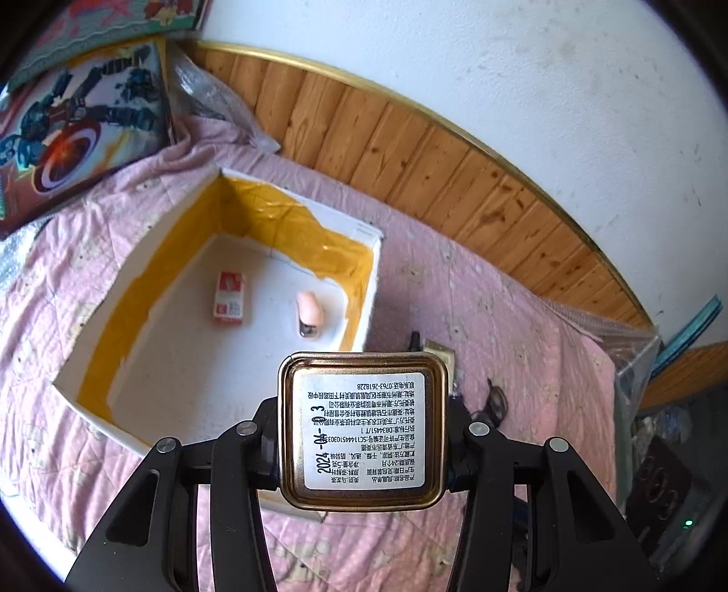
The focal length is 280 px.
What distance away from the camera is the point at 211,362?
0.282 metres

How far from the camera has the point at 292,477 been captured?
0.066 meters

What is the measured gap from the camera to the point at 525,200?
50.8 cm

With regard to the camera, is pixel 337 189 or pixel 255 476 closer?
pixel 255 476

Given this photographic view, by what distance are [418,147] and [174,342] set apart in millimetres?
538

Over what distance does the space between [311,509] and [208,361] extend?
26.9 cm

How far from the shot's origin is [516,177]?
0.479 meters

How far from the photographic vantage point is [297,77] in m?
0.426

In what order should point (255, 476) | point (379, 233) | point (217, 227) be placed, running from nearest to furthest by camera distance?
point (255, 476) < point (379, 233) < point (217, 227)

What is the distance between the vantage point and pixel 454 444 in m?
0.076

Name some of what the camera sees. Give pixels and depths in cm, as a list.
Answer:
- white box (150, 246): 21.7 cm
- red-and-white packet (229, 298): 31.8 cm
- square gold-rimmed tin (364, 456): 6.9 cm

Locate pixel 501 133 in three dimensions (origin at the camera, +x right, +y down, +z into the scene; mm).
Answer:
(278, -330, 428)

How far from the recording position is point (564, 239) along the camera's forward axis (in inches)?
21.06

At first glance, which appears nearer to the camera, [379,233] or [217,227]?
[379,233]

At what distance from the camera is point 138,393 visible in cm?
22.3

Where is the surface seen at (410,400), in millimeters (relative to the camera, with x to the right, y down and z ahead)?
(14, 27, 74)

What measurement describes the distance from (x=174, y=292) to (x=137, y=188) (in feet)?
0.832

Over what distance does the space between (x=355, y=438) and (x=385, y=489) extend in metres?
0.018
